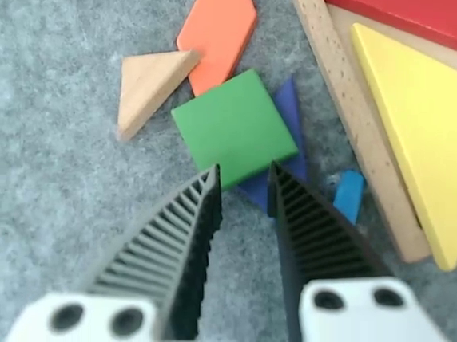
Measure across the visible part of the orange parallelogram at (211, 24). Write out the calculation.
True size ≈ 3.0 cm
Edges: (189, 14), (248, 42)
Size in the image = √((248 - 189)² + (42 - 14)²) = 65 px
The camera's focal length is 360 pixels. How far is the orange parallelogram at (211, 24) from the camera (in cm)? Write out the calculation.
Distance from the camera = focal length · true size / size in the image = 360 · 3.0 / 65 = 16.6 cm
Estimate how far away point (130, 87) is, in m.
0.157
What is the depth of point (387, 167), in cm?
14.3
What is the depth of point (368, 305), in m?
0.075
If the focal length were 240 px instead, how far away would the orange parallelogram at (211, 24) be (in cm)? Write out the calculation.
Distance from the camera = focal length · true size / size in the image = 240 · 3.0 / 65 = 11.1 cm
